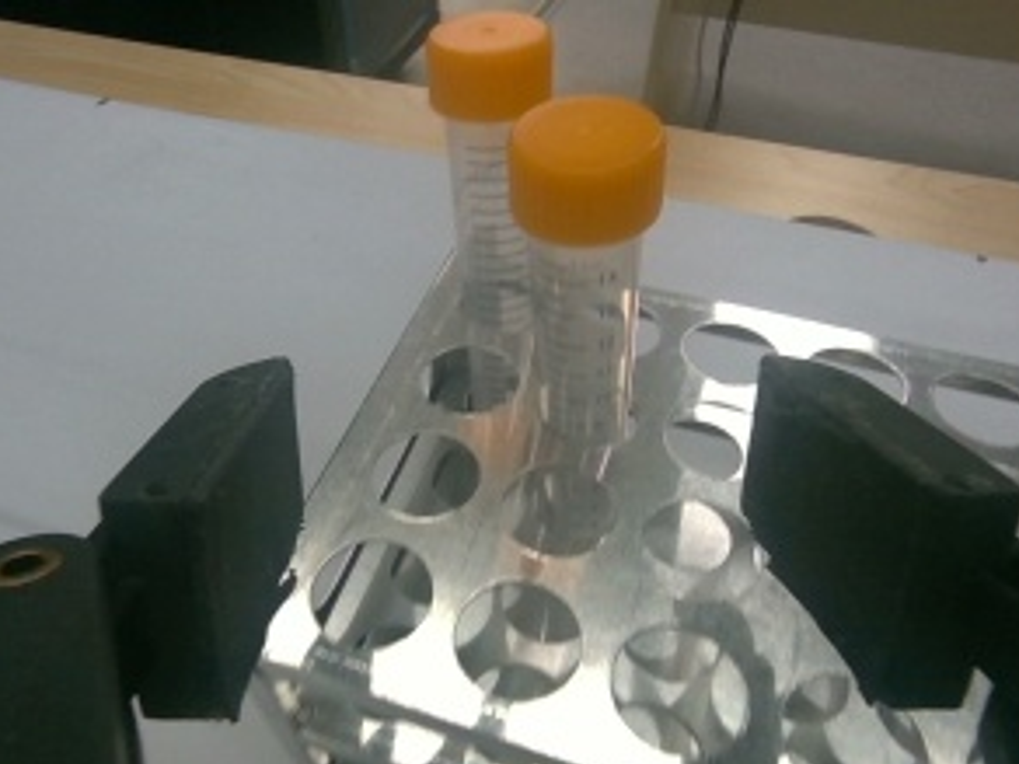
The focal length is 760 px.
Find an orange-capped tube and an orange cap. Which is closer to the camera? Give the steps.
Orange-capped tube: pixel (588, 151), depth: about 9.5 cm
Orange cap: pixel (490, 50), depth: about 11.9 cm
Depths: 9.5 < 11.9
Answer: orange-capped tube
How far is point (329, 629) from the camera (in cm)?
11.2
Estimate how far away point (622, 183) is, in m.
0.09
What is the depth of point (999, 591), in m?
0.07
